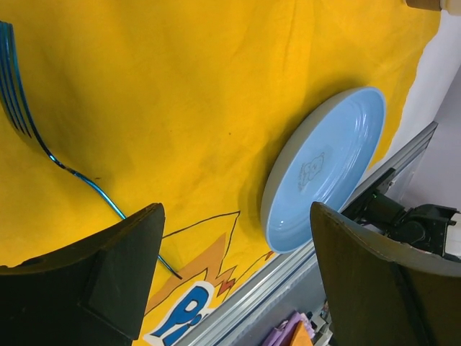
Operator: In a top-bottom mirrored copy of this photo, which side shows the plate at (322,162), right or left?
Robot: right
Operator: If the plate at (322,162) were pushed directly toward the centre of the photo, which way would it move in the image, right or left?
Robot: left
